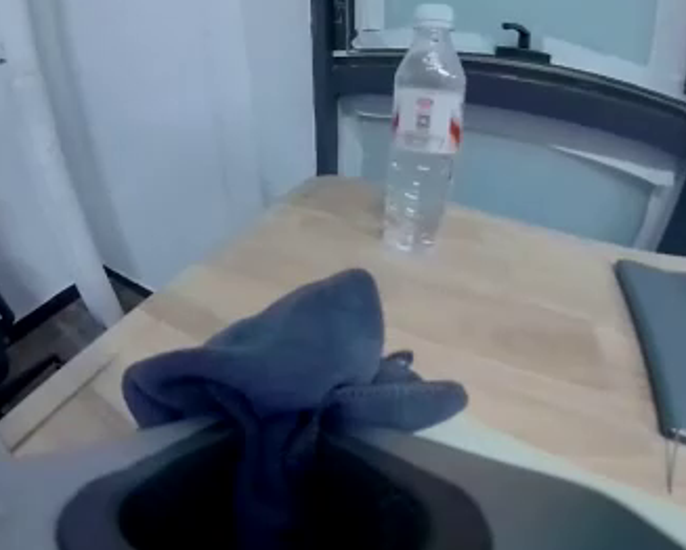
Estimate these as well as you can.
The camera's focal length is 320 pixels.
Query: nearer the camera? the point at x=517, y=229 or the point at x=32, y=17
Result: Of the two, the point at x=517, y=229 and the point at x=32, y=17, the one nearest the camera is the point at x=517, y=229.
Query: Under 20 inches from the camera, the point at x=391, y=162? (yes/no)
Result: yes
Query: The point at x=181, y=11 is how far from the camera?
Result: The distance from the camera to the point at x=181, y=11 is 18.5 inches.
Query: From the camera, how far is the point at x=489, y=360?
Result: The picture puts the point at x=489, y=360 at a depth of 9.1 inches.
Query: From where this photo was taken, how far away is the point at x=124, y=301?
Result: In camera coordinates, the point at x=124, y=301 has a depth of 48.1 inches.
